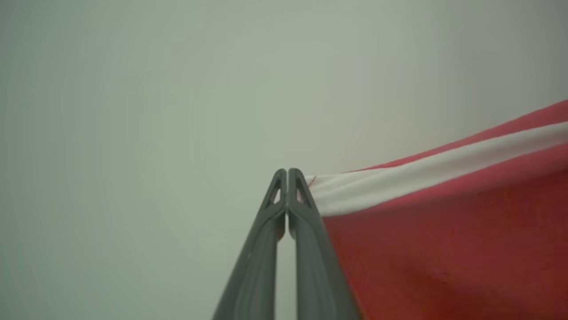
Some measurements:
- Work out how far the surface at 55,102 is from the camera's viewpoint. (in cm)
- 38.5 cm.
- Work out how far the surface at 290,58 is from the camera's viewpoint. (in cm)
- 49.4 cm.
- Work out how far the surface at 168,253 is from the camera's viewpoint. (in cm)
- 41.2 cm.
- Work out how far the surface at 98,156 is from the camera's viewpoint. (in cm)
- 40.9 cm.
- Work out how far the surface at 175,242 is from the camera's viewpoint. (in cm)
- 41.8 cm.
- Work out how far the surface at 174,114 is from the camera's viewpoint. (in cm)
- 41.7 cm.
